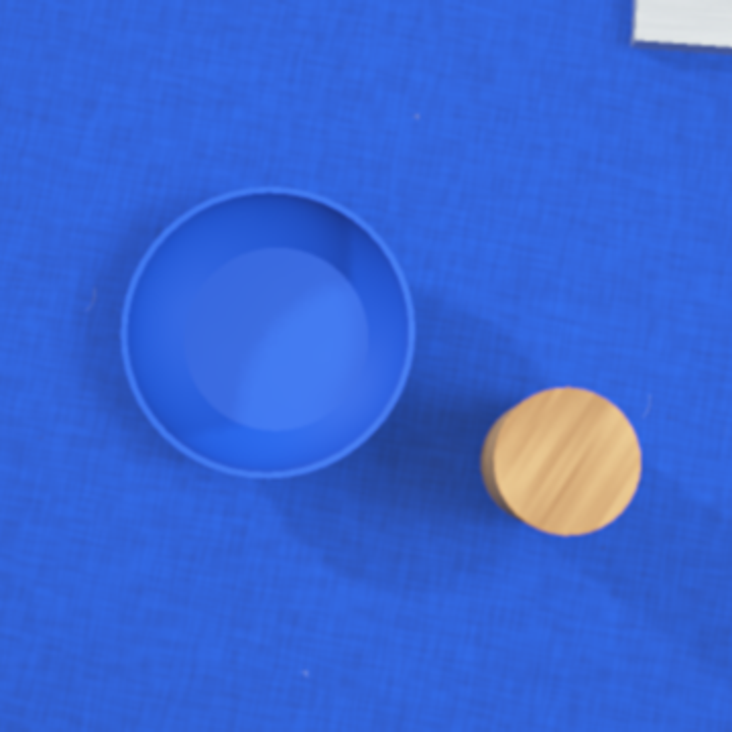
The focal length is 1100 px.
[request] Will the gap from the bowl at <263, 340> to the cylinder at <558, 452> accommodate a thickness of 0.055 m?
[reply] no
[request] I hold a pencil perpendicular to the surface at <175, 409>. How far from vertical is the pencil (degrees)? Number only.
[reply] 54
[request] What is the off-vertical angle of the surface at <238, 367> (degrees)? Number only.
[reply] 90
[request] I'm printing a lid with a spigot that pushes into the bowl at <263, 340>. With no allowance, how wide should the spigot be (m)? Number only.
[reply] 0.091
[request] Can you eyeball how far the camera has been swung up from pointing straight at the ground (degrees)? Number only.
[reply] 6
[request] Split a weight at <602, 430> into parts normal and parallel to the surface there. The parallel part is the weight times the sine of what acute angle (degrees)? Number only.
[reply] 0
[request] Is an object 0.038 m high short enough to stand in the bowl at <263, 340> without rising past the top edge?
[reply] no
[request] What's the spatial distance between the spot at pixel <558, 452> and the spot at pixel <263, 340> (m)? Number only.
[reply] 0.116
